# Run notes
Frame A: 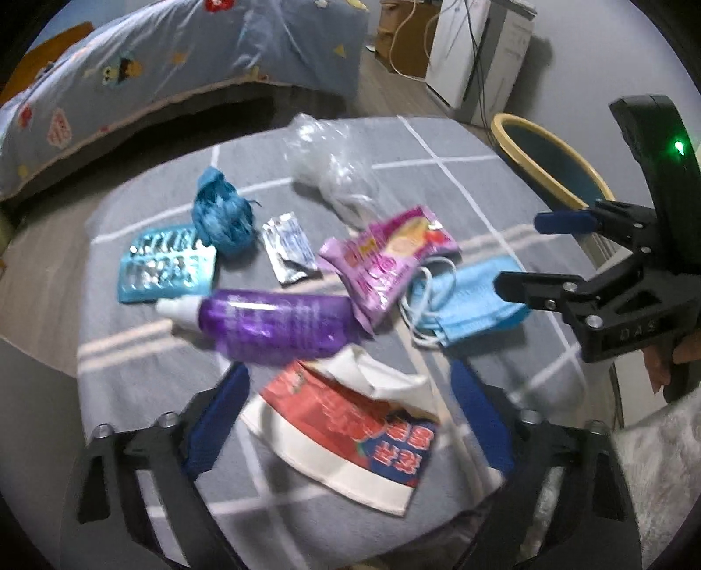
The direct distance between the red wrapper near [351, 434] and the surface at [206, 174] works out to 0.208 metres.
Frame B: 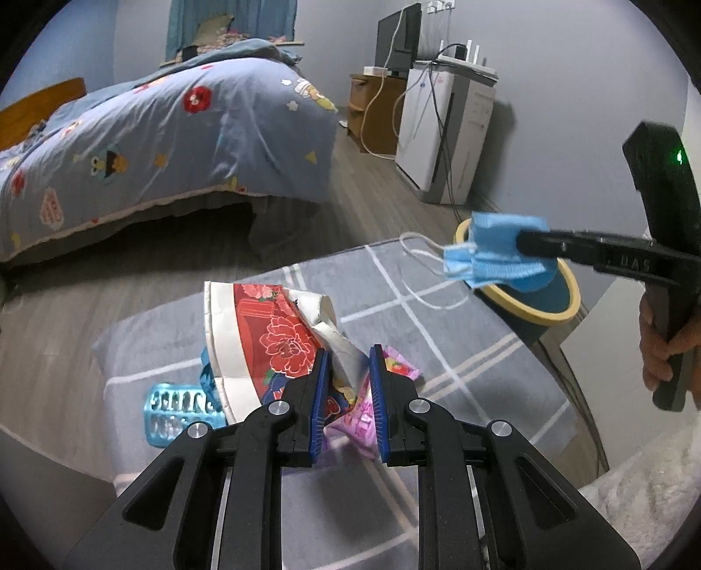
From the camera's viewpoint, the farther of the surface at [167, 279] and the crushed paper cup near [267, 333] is the surface at [167, 279].
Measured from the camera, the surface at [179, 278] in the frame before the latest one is 0.167 metres away.
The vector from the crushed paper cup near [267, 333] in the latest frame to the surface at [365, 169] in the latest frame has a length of 1.324 metres.
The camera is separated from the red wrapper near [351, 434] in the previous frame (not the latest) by 0.121 metres.
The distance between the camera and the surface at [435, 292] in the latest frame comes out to 0.364 metres.
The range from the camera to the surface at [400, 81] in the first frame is 1.083 metres.
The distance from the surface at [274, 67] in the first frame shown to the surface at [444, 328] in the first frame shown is 0.616 metres.
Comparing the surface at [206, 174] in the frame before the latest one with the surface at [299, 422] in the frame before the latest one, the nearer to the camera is the surface at [299, 422] in the frame before the latest one.
